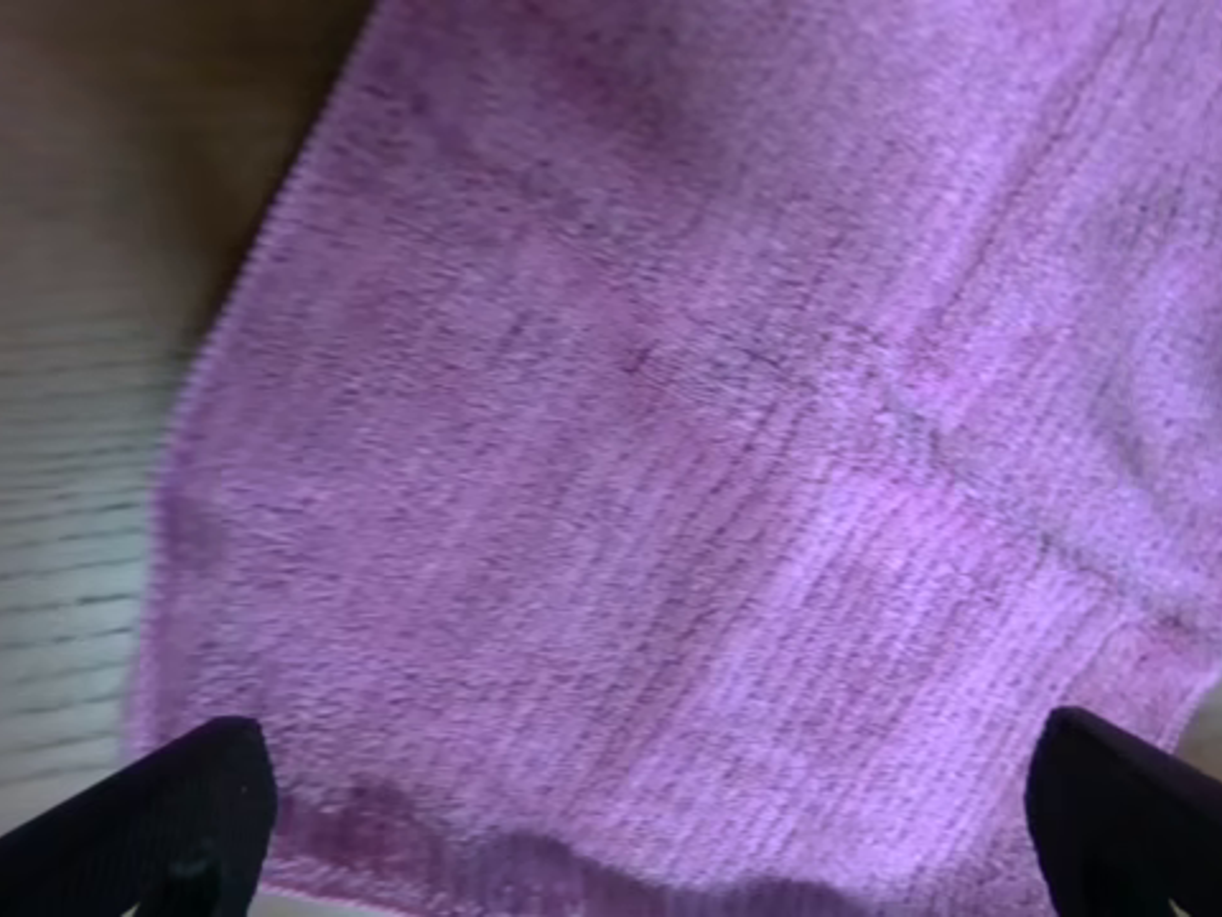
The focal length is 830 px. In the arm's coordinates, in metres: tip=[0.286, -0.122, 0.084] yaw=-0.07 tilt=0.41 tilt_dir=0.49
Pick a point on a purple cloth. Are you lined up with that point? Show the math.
Purple cloth: at (790, 327)
Where the gripper would land: (481, 512)
Error right in the image ≈ 0.072 m
Error up in the image ≈ 0.039 m
Image right, in the arm's axes = (cos(yaw), sin(yaw)) = (cos(-0.07), sin(-0.07)) = (0.998, -0.070)
Image up, in the arm's axes = (-sin(yaw), cos(yaw)) = (0.070, 0.998)
Move = error right · image right + error up · image up = 0.072 · (0.998, -0.070) + 0.039 · (0.070, 0.998) = (0.075, 0.034) m
New position = tip + move = (0.286, -0.122) + (0.075, 0.034) = (0.361, -0.088) m
Length of the move = √(0.075² + 0.034²) = 0.082 m
Lined up (within 0.02 m)? 0.082 ≥ 0.02, so no
